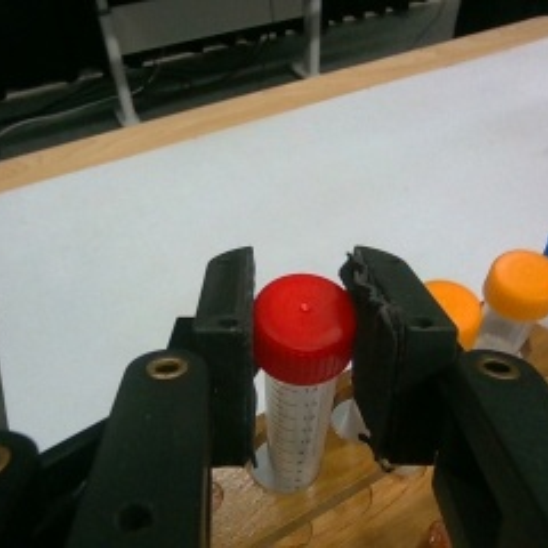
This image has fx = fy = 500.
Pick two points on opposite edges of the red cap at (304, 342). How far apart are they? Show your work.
Real size ≈ 2.2 cm
Endpoints: (304, 275), (304, 384)
Apparent size = 384 − 275 = 109 px
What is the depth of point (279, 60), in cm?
213.5
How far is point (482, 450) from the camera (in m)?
0.061
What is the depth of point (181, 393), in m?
0.066
